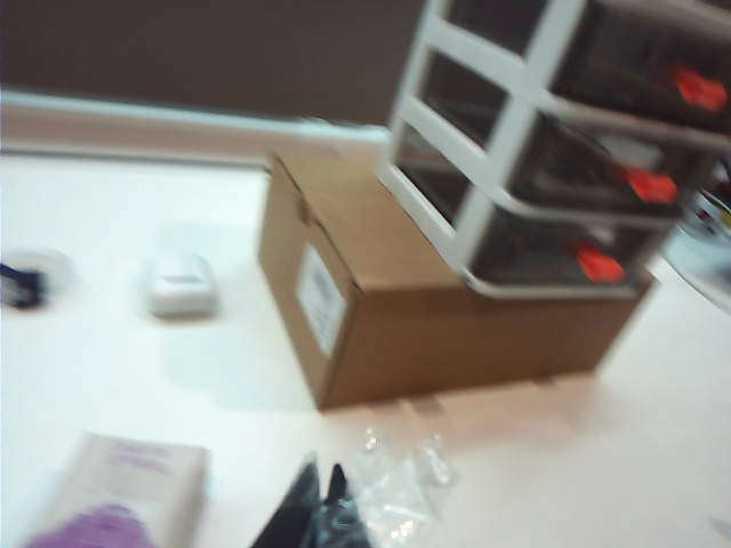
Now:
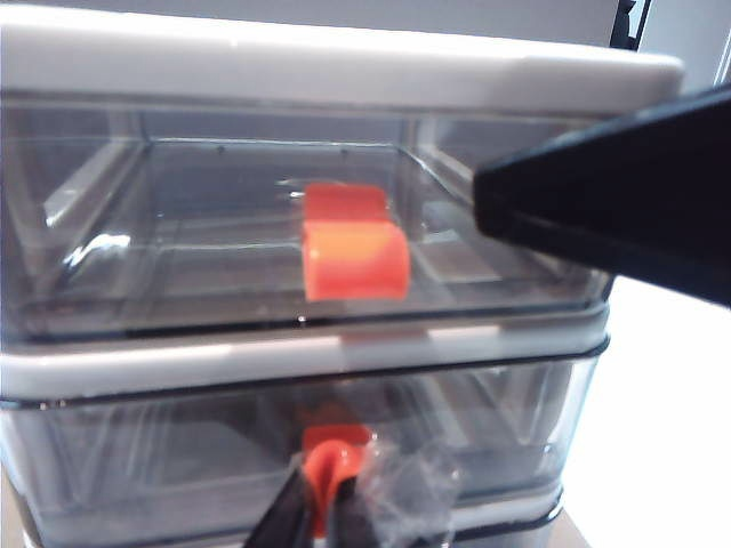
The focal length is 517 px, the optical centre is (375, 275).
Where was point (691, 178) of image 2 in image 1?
out of view
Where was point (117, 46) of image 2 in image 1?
out of view
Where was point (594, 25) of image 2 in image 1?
out of view
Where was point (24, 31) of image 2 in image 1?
out of view
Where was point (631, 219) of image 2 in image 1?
out of view
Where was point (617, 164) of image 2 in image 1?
out of view
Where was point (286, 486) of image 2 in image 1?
on the gripper
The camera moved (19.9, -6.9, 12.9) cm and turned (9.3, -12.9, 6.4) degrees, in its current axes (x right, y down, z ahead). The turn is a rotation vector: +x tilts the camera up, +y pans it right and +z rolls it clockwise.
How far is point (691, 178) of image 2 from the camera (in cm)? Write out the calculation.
Same point in image 1: out of view, so can't triangulate
Estimated depth ~ 7.6 cm
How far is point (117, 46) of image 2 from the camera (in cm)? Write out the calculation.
Same point in image 1: out of view, so can't triangulate
Estimated depth ~ 8.3 cm
